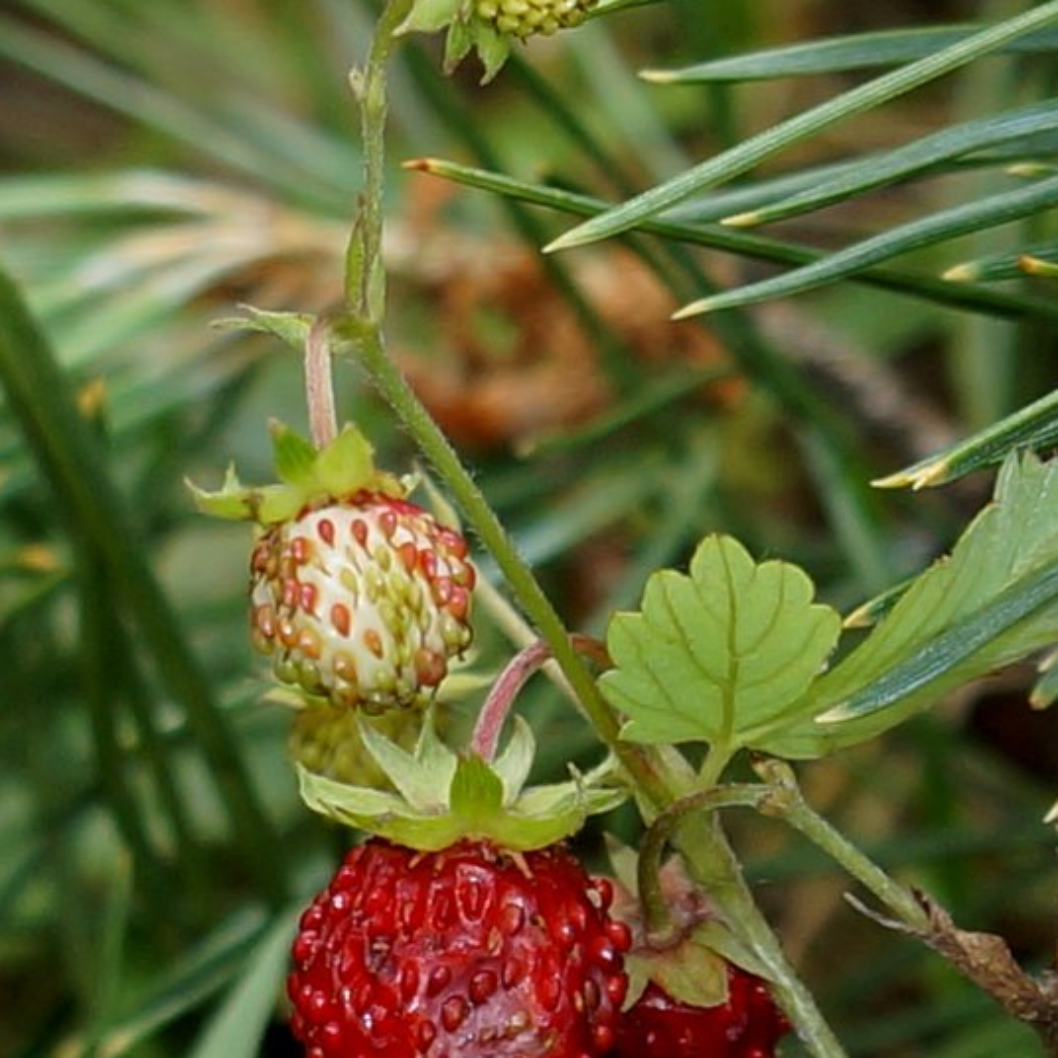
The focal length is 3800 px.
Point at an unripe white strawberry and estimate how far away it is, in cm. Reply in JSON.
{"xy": [348, 579], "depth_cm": 15.7}
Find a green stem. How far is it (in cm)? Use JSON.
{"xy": [691, 831], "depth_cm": 16.6}
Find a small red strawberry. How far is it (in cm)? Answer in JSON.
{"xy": [454, 958], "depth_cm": 16.1}
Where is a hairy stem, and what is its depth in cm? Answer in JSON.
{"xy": [376, 160], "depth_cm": 15.9}
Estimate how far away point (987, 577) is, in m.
0.158
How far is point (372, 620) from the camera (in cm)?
15.6
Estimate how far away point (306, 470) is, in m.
0.160
